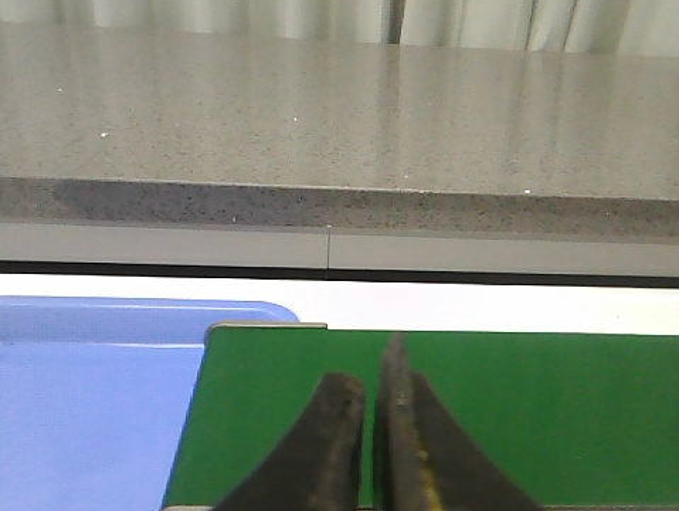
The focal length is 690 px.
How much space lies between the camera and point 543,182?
2.119 ft

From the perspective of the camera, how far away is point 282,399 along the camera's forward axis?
402 mm

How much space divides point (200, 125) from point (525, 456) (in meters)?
0.514

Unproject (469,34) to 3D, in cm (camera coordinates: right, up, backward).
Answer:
(21.5, 36.3, -113.8)

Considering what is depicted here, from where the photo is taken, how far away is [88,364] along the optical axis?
52.9 cm

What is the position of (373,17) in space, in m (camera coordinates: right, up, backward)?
(0.055, 0.384, -1.127)

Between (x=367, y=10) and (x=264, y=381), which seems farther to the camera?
(x=367, y=10)

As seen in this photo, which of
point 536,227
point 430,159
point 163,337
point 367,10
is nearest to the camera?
point 163,337

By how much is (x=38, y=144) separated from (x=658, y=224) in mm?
579

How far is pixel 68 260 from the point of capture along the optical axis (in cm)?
64.4

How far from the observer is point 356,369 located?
1.415ft

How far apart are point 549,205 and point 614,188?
72mm

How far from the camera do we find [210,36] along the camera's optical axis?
1147mm

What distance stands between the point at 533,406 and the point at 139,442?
251 mm

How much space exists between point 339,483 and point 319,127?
699 millimetres

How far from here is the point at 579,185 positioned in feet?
2.102

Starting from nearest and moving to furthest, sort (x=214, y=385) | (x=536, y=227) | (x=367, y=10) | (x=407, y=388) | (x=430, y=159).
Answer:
(x=407, y=388) < (x=214, y=385) < (x=536, y=227) < (x=430, y=159) < (x=367, y=10)

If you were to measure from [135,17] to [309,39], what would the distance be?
28.0 cm

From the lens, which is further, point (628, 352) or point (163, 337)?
point (163, 337)

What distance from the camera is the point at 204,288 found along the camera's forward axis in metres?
0.632

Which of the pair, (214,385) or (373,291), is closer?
(214,385)

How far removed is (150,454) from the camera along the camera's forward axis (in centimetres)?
44.9

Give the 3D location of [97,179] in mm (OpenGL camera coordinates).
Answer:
(-205, 64, -605)
